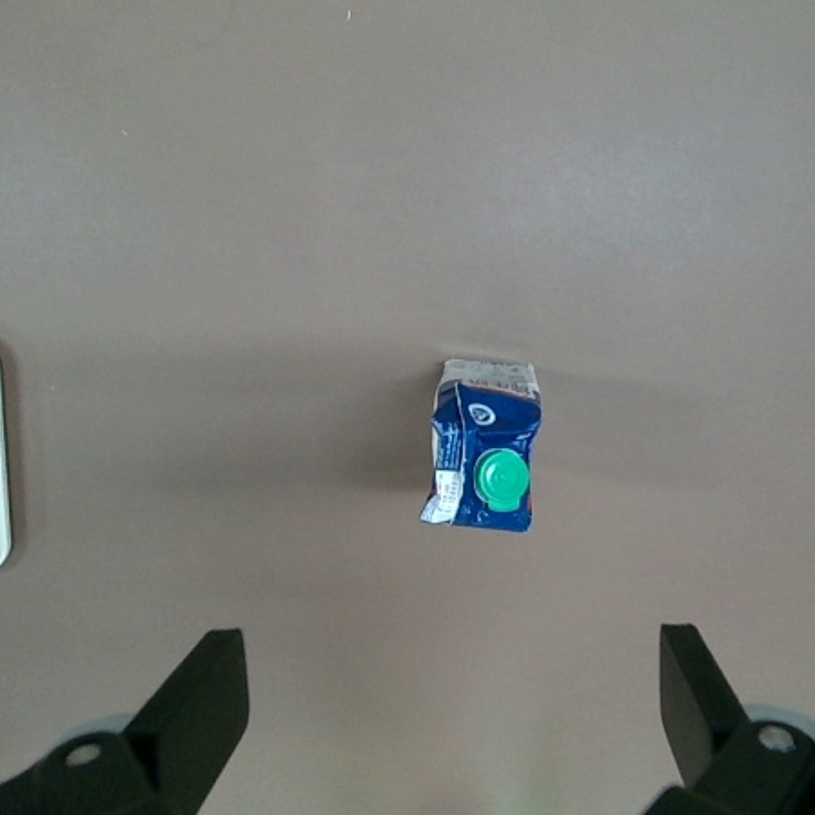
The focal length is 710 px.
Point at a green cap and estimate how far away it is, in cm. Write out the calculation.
Position in the image: (501, 471)
Edges: (502, 449), (502, 510)
Apparent size = 510 − 449 = 61 px
Actual size ≈ 3.7 cm
Distance = focal length × actual size / apparent size = 710 × 3.7 / 61 = 43.1 cm
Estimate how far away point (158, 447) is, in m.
0.608
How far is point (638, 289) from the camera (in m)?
0.592
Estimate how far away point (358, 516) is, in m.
0.621
